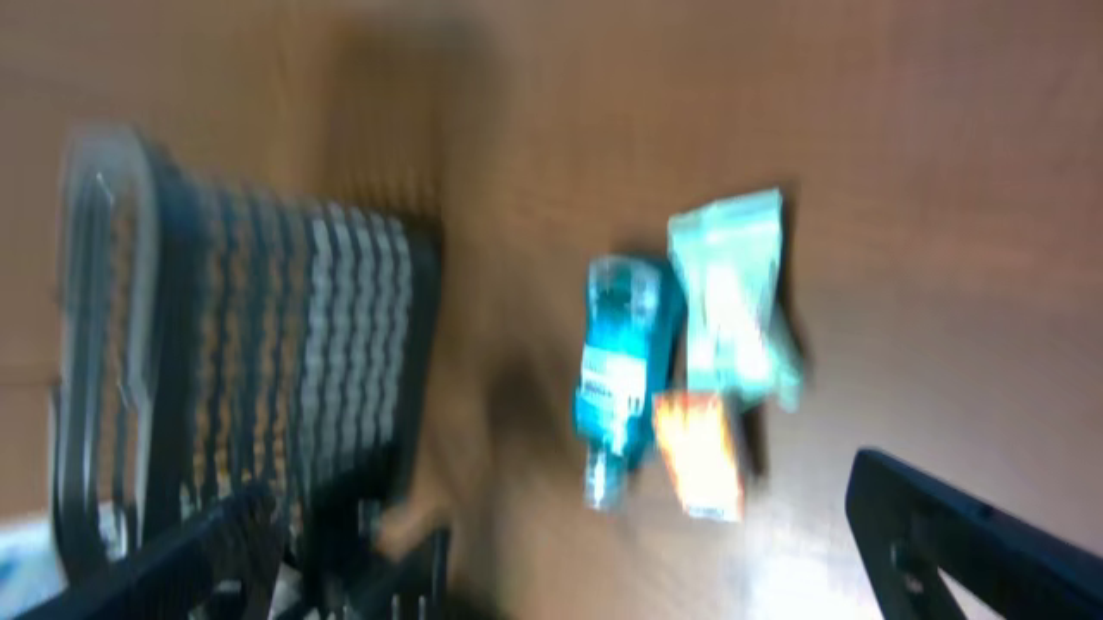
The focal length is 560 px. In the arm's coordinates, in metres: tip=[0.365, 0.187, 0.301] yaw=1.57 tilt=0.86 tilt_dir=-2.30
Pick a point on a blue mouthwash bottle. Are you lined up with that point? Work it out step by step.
Blue mouthwash bottle: pixel (633, 291)
Going straight down, the gripper lands at: (890, 408)
Error right in the image: about -0.150 m
Error up in the image: about 0.078 m
Image right, in the arm's axes = (cos(yaw), sin(yaw)) = (cos(1.57), sin(1.57)) = (0.001, 1.000)
Image up, in the arm's axes = (-sin(yaw), cos(yaw)) = (-1.000, 0.001)
Move = error right * image right + error up * image up = -0.150 * (0.001, 1.000) + 0.078 * (-1.000, 0.001) = (-0.078, -0.150) m
Goal = tip + move = (0.365, 0.187) + (-0.078, -0.150) = (0.287, 0.037) m
Distance to move = sqrt((-0.078)^2 + (-0.150)^2) = 0.169 m
Lined up (within 0.02 m)? 0.169 >= 0.02, so no
